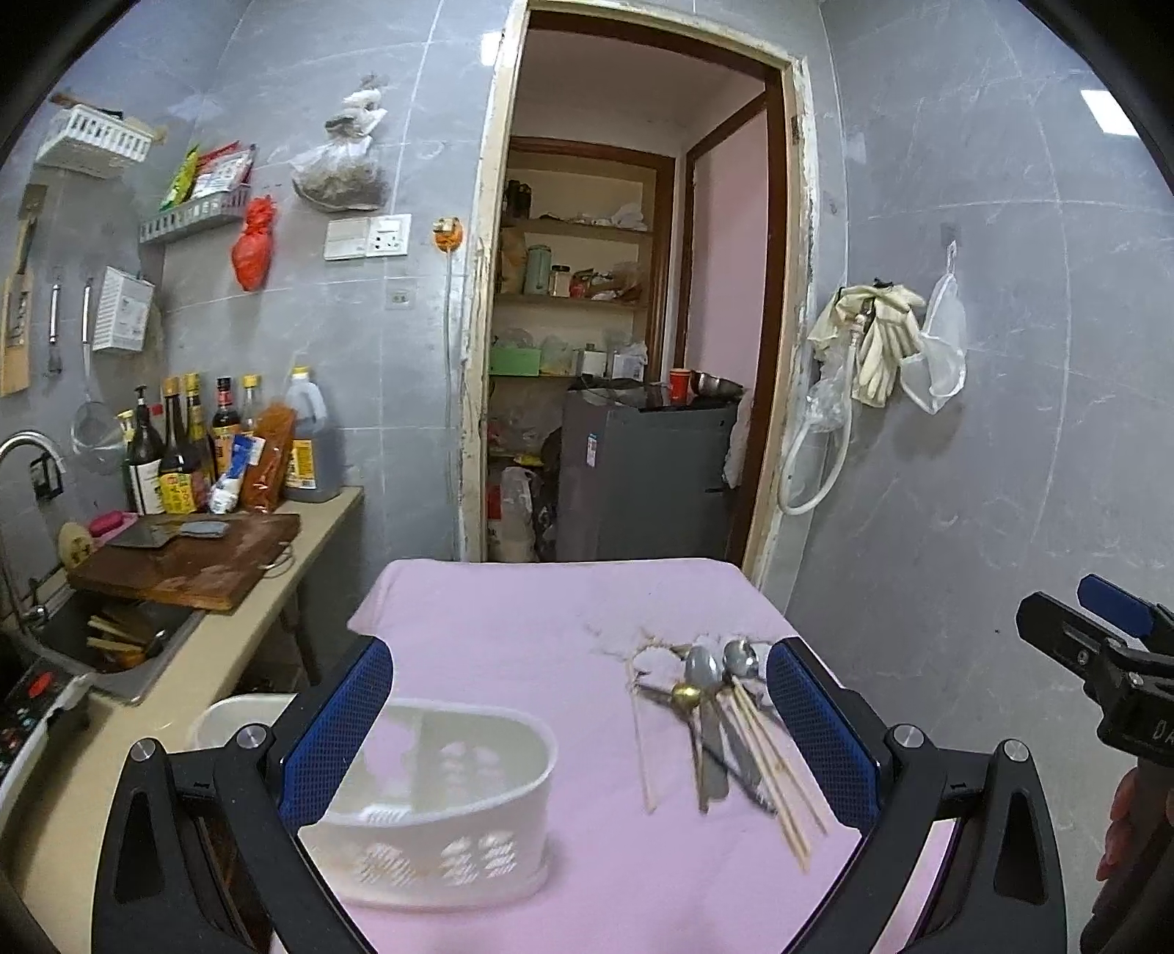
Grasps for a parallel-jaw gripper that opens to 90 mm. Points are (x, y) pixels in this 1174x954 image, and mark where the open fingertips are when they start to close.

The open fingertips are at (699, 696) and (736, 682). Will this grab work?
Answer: No

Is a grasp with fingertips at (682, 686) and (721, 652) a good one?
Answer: No

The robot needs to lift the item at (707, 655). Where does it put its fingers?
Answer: [[679, 666], [725, 671]]

